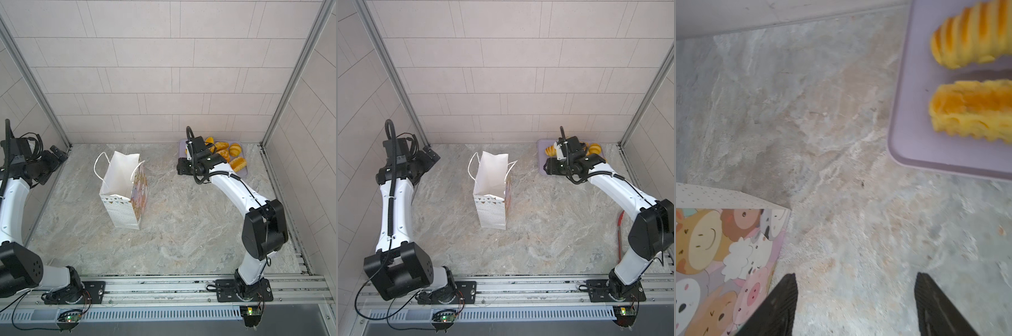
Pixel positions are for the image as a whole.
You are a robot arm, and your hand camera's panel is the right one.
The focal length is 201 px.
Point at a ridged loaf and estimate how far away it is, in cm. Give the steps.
Position in the image: (1004, 113)
Endpoints: (999, 139), (1007, 79)
Span in pixels = sqrt((1007 - 999)^2 + (139 - 79)^2) = 61 px
True span: about 6.4 cm
Depth = focal length * true span / span in pixels = 201 * 6.4 / 61 = 21.1 cm
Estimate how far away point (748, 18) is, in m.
0.435
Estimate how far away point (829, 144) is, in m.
0.322
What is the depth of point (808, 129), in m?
0.339
